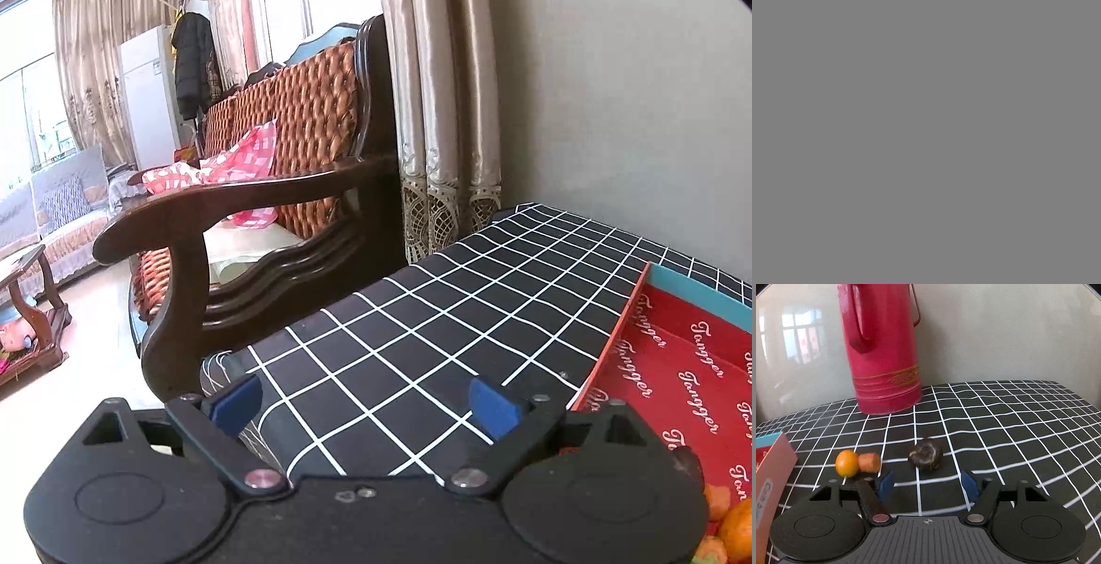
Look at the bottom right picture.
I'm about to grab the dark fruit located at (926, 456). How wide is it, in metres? 0.036 metres
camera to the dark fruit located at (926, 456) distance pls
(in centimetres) 17.8 centimetres
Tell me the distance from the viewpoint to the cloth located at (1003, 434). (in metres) 0.227 metres
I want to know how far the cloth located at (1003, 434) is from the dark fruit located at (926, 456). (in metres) 0.129 metres
